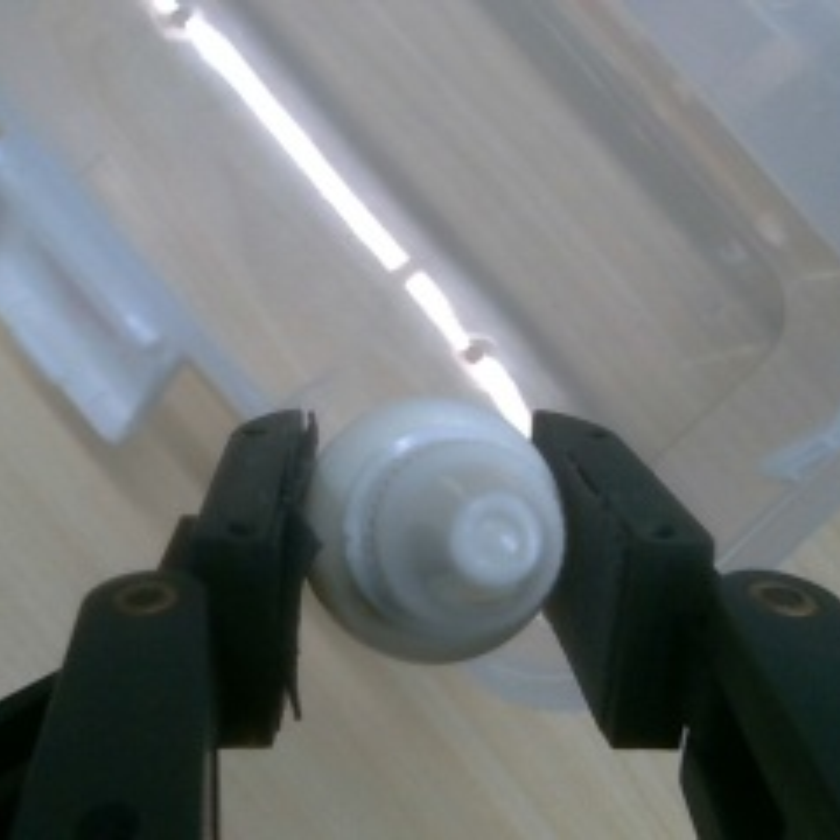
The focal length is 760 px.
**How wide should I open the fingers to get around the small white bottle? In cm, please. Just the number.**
2.7

